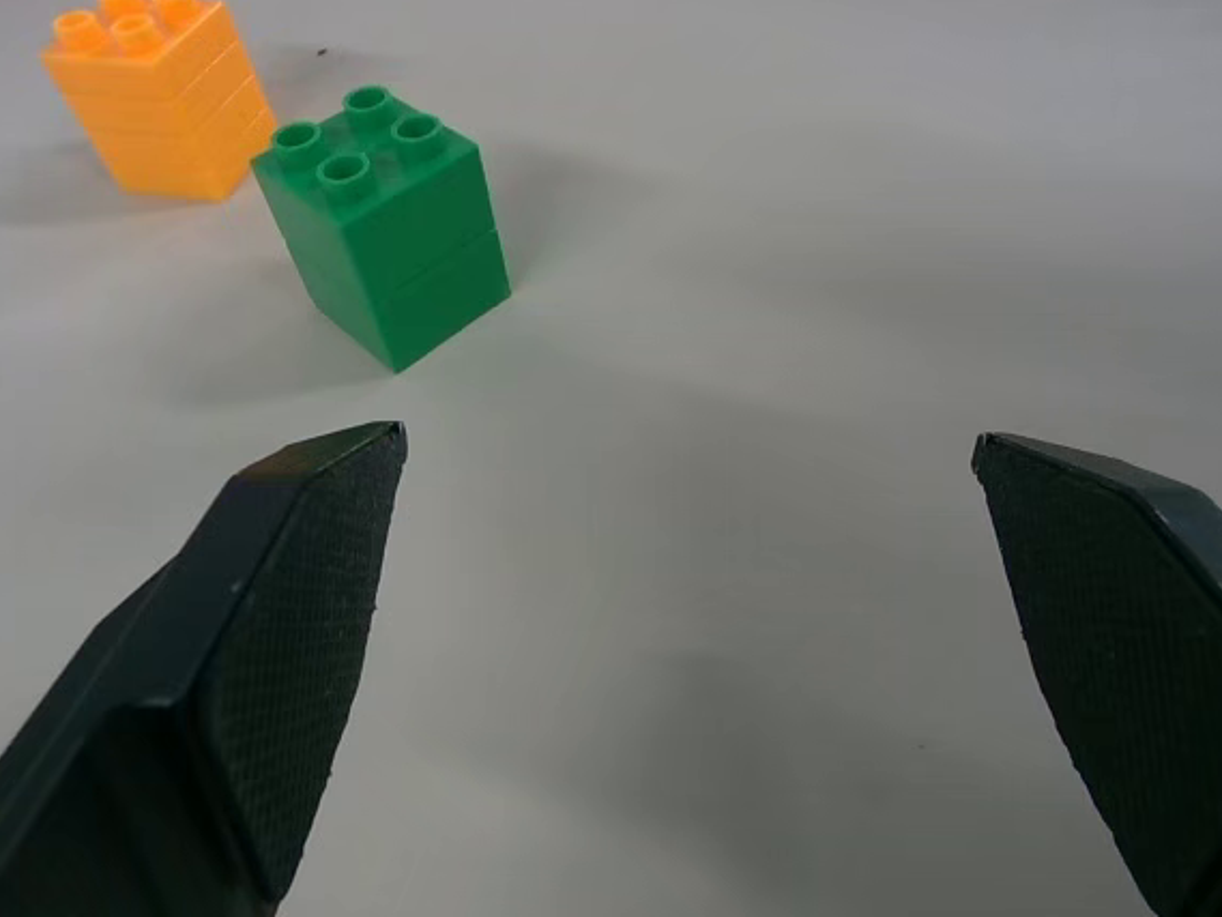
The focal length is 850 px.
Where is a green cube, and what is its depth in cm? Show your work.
Pixel: (379, 198)
Opposite edges: (339, 115), (451, 333)
Apparent size = sqrt((451 - 339)^2 + (333 - 115)^2) = 245 px
Actual size: about 4.9 cm
Depth = focal length * actual size / apparent size = 850 * 4.9 / 245 = 17.0 cm
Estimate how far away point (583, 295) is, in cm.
18.2
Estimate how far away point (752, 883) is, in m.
0.102
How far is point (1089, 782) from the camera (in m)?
0.077
